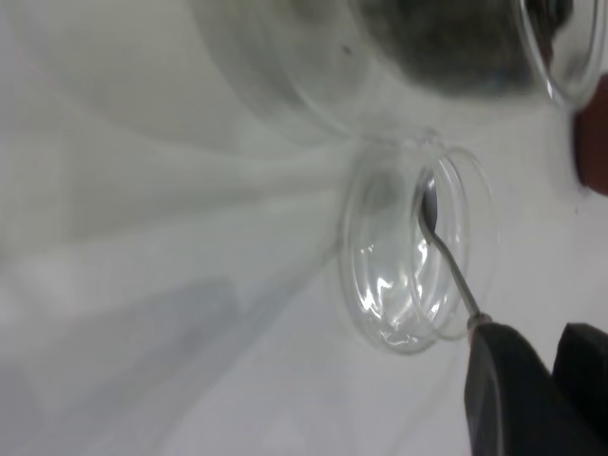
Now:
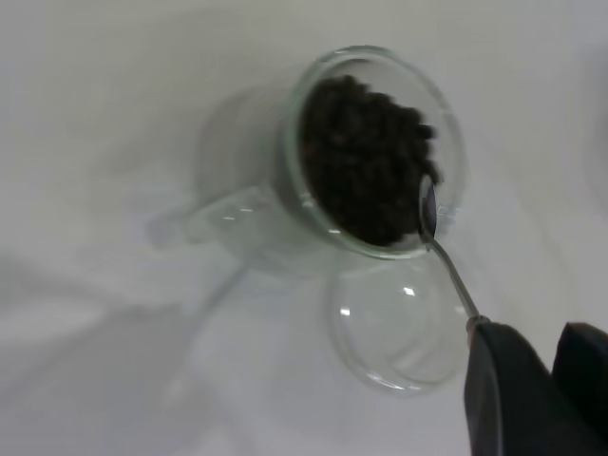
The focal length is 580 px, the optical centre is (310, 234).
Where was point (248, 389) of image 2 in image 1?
[204, 297]
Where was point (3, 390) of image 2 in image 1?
out of view
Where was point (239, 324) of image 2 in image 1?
[208, 185]
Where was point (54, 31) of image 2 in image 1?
out of view
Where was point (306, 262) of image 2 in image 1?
[305, 121]
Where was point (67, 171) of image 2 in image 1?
out of view
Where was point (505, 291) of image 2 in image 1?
[476, 233]
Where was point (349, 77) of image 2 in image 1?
out of view
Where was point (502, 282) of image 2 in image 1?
[474, 222]
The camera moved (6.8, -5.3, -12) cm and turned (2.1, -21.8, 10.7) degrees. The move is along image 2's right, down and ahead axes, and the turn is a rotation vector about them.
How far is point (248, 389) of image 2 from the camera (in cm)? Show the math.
In image 1: (204, 297)
Lens distortion: small
Corrected for the turn = (204, 297) rotated by (-2.1, 21.8, -10.7) degrees = (442, 317)
Parallax in x = 442 - 248 = 194 px
Pixels from centre = 442 - 310 = 132 px
Depth = (focal length × move right - pixels from centre × move ahead) / parallax = (580 × 6.8 - 132 × (-12)) / 194 = (3944 - (-1584)) / 194 = 5528 / 194 = 28.5 cm
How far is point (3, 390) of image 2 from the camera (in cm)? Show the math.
In image 1: out of view, so can't triangulate
Depth by eye ≈ 23.7 cm
